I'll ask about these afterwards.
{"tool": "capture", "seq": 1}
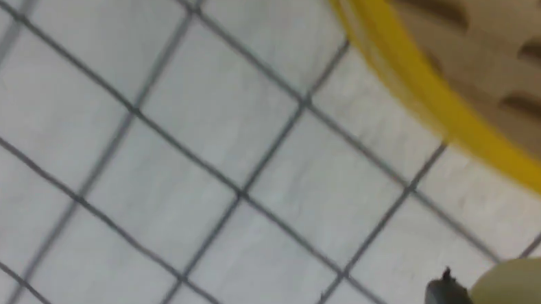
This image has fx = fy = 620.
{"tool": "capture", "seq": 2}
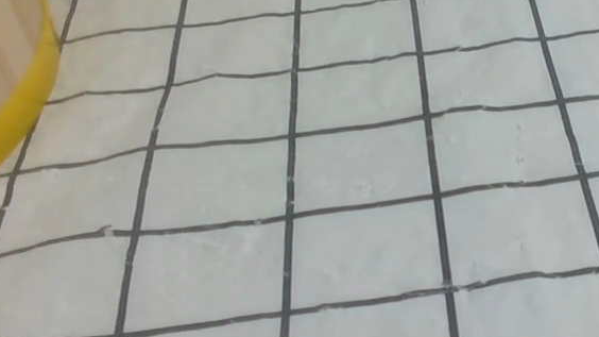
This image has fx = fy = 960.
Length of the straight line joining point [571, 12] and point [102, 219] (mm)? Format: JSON {"answer_mm": 189}
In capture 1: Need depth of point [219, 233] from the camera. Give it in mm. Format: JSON {"answer_mm": 234}
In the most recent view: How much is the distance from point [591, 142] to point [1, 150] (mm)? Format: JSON {"answer_mm": 207}
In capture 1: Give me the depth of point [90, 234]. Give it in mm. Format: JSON {"answer_mm": 238}
